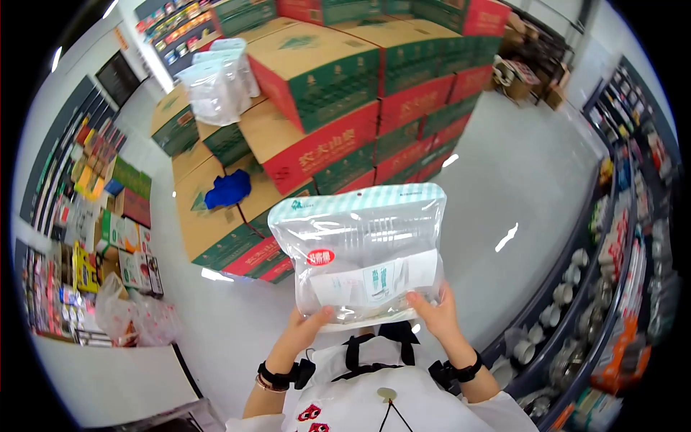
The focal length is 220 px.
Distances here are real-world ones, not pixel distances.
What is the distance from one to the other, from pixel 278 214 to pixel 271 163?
28.0 centimetres

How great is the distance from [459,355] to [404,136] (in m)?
0.812

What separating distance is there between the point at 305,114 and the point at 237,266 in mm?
666

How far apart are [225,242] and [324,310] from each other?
524 millimetres

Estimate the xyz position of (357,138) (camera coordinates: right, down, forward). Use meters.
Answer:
(0.025, -0.271, 0.698)

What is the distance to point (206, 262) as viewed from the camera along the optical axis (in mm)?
677

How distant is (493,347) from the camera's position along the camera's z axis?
106.3 centimetres

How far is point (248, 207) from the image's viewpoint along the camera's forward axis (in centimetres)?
68.3

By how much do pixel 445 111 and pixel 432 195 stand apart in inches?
30.34

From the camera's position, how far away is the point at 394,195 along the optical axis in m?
0.340

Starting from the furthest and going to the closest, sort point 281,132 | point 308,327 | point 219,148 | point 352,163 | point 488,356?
1. point 488,356
2. point 352,163
3. point 219,148
4. point 281,132
5. point 308,327

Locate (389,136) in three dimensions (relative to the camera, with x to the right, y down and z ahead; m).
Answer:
(0.150, -0.322, 0.795)

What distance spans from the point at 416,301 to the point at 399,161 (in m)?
0.813

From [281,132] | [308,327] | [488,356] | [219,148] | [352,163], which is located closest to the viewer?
[308,327]

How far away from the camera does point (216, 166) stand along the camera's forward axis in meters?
0.728

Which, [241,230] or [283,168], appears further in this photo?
[241,230]

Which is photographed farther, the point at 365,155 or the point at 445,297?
the point at 365,155

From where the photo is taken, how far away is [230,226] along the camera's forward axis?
2.181 ft

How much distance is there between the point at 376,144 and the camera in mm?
793

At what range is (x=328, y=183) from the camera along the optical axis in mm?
801

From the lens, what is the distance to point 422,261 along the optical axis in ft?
0.988

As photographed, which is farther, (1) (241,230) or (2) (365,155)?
(2) (365,155)

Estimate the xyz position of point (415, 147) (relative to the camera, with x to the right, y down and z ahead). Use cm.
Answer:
(31.7, -35.1, 99.9)
